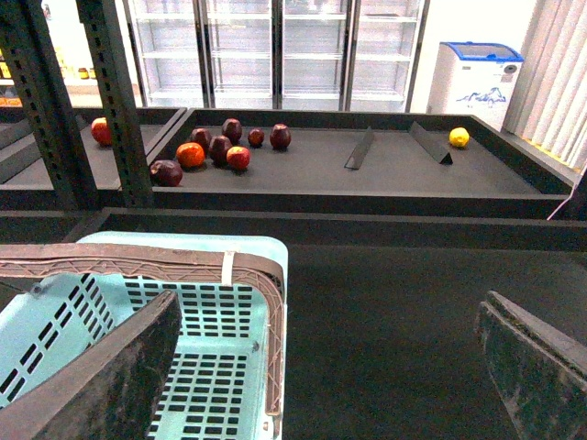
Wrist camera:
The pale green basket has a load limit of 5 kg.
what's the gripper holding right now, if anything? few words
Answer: Nothing, jaws are open
Camera distance of the basket seen at (184,358)? (Unit: mm)
Answer: 539
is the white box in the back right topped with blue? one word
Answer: Yes
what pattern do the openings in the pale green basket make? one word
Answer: Grid
quick check: pixel (97,322) or pixel (535,353) closer to cam?
Answer: pixel (535,353)
Estimate the distance from the camera to pixel (71,121). (Unit: mm)
Answer: 759
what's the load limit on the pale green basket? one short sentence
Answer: The basket's load limit is 5 kg.
What's the camera's distance to the yellow fruit seen at (459,137)? (Unit: mm)
Answer: 1347
